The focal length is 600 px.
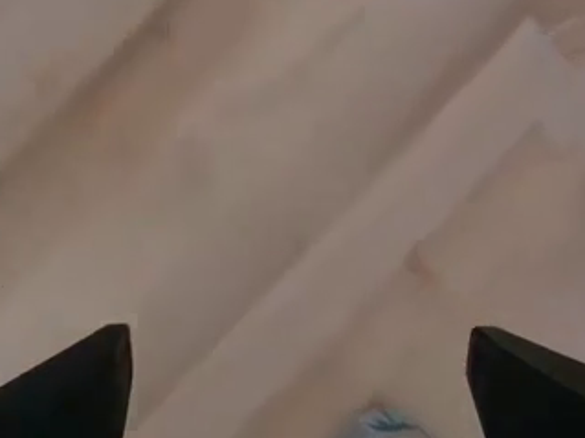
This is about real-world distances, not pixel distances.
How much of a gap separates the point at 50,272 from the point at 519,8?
0.950 feet

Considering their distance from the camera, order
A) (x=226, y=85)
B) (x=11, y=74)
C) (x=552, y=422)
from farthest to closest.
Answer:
(x=226, y=85)
(x=11, y=74)
(x=552, y=422)

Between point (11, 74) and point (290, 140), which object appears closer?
point (11, 74)

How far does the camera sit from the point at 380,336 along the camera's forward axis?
342mm

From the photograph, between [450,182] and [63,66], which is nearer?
[63,66]

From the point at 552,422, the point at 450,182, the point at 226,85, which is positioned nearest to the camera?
the point at 552,422

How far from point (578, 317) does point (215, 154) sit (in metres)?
0.249

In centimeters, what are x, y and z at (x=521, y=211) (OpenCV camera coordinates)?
(13.4, -0.4, 35.8)

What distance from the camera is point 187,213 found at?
0.304 metres

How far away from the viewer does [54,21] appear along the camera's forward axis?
0.276 metres

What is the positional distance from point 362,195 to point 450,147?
0.190 ft

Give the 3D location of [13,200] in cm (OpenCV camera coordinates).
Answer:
(-13.5, -0.9, 28.0)

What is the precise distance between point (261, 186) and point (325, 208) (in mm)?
38

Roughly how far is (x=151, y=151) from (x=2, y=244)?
0.085 metres

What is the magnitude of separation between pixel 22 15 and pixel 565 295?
0.341 m

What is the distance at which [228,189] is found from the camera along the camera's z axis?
0.308 metres

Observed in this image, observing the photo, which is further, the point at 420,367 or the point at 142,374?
the point at 420,367

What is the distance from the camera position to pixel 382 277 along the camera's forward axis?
33.8cm

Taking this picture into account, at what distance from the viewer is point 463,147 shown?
342mm

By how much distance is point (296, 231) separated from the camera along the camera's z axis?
12.64 inches

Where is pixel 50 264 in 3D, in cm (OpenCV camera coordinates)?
(-12.1, 2.3, 28.8)

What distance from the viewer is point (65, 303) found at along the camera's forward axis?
0.957 ft

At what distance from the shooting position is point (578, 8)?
35.2cm
